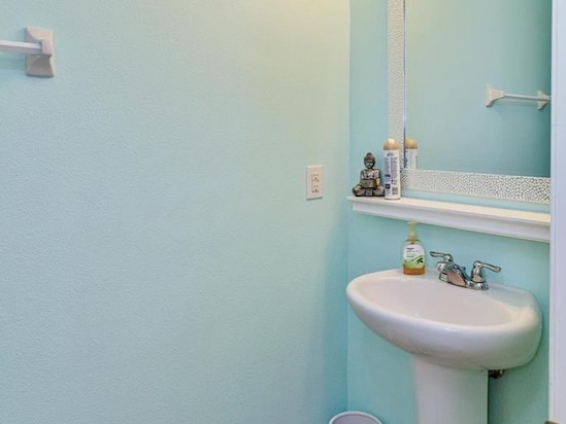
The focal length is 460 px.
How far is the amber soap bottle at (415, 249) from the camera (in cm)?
151.5
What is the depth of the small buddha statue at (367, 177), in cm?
166.4
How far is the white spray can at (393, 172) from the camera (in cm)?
159.6
